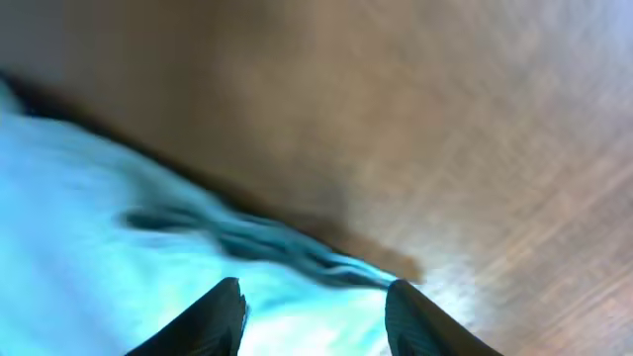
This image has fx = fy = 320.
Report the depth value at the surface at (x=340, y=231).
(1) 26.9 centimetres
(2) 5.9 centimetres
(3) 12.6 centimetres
(3)
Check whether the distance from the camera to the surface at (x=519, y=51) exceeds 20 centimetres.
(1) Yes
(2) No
(2)
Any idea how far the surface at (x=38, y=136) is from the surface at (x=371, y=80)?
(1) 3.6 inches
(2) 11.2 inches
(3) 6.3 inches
(3)
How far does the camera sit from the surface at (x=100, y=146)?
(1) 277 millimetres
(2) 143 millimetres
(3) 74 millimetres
(2)
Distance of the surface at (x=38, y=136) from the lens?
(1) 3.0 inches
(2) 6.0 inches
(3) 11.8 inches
(2)
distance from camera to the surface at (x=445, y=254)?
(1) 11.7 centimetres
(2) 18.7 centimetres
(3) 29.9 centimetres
(1)
